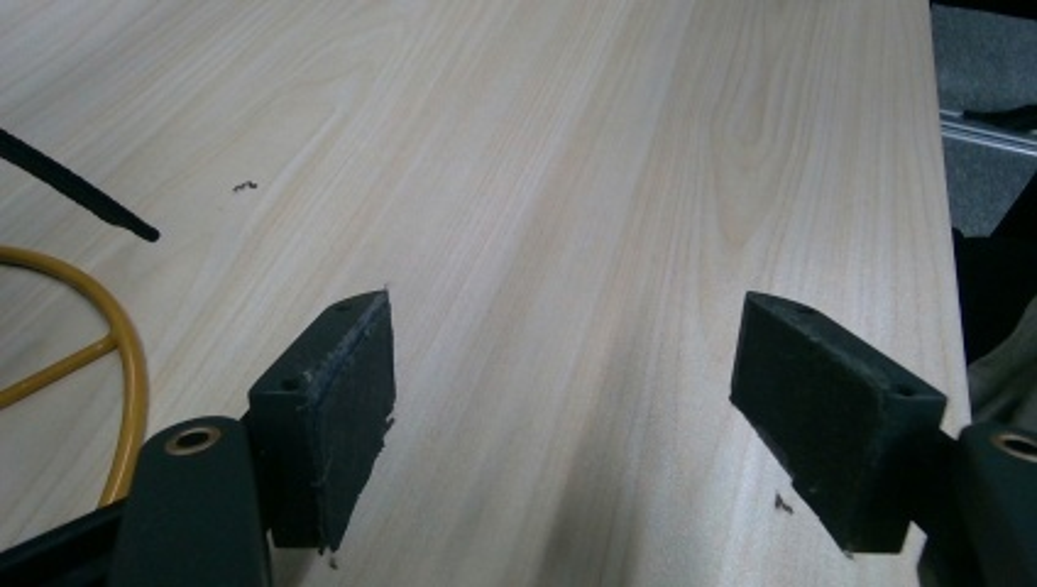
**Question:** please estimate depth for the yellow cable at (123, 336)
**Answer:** 15.6 cm or so.

